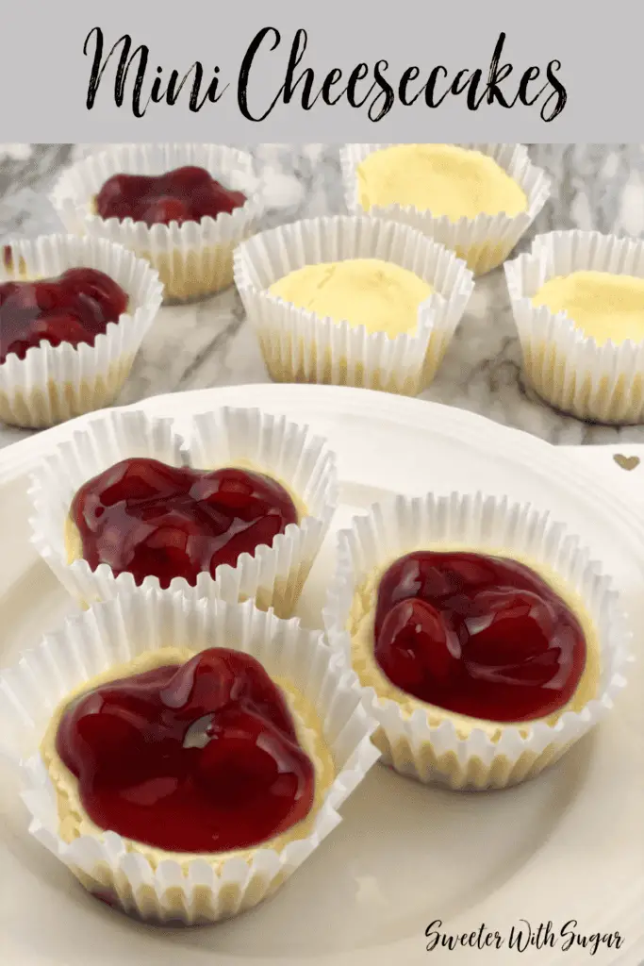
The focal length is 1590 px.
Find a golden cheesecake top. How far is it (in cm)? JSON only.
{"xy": [437, 181], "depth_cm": 50.8}
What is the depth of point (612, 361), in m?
0.42
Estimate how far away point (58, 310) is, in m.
0.42
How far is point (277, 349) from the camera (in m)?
0.44
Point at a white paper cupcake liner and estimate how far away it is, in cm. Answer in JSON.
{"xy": [194, 451], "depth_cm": 37.2}
